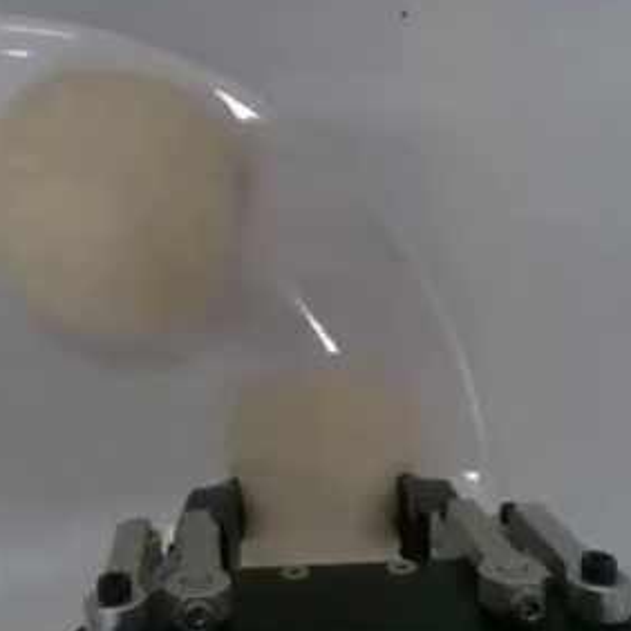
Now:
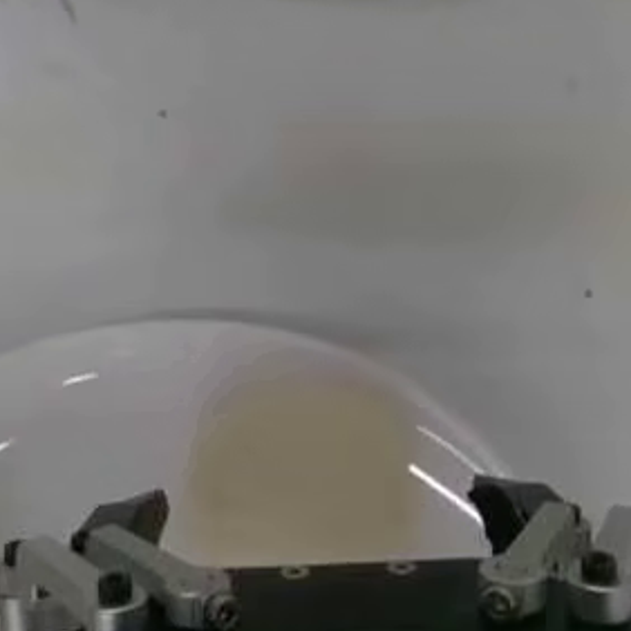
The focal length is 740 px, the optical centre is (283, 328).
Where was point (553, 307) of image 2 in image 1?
[377, 24]
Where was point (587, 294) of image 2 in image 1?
[410, 10]
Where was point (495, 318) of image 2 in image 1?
[319, 35]
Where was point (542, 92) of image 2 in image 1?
out of view
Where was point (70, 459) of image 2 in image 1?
out of view
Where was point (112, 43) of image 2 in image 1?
out of view
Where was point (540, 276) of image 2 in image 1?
out of view
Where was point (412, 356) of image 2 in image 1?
[235, 75]
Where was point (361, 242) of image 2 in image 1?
out of view
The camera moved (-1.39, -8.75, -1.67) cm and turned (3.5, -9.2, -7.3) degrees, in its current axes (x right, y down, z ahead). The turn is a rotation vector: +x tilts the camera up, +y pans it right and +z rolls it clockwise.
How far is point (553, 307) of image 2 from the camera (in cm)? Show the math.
Match in image 1: (377, 24)
Lens distortion: small
Without the rotation = (377, 24) rotated by (-3.5, 9.2, 7.3) degrees = (534, 87)
Shift in y = 87 - 307 = -220 px
Pixels from centre = 87 - 328 = -241 px
Depth = (focal length * move down - pixels from centre * move ahead) / shift = (740 * (-8.75) - (-241) * (-1.67)) / (-220) = (-6475 - 402.47) / (-220) = -6877.47 / (-220) = 31.3 cm
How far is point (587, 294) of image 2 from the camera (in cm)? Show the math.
Match in image 1: (410, 10)
Lens distortion: small
Without the rotation = (410, 10) rotated by (-3.5, 9.2, 7.3) degrees = (570, 76)
Shift in y = 76 - 294 = -218 px
Pixels from centre = 76 - 328 = -252 px
Depth = (focal length * move down - pixels from centre * move ahead) / shift = (740 * (-8.75) - (-252) * (-1.67)) / (-218) = (-6475 - 420.84) / (-218) = -6895.84 / (-218) = 31.6 cm
